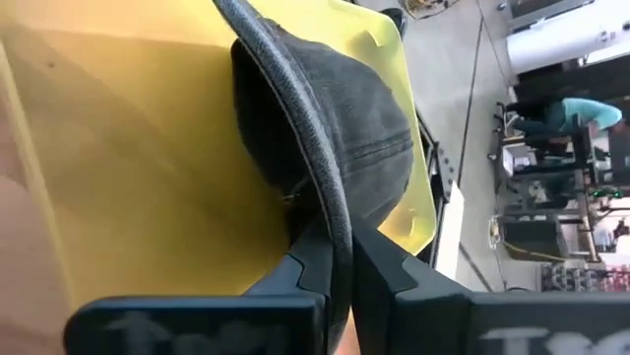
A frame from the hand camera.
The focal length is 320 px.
> From where the camera is, is the surface at x=587, y=47 the more distant one compared to the surface at x=202, y=207?
[A] No
[B] Yes
B
> Find the depth of the crown at pixel x=369, y=128.
[A] 10.2 cm
[B] 15.1 cm
[C] 6.9 cm
B
> State how much farther from the camera the surface at x=166, y=45 is than the surface at x=318, y=329.
[A] 31.8 cm
[B] 14.8 cm
B
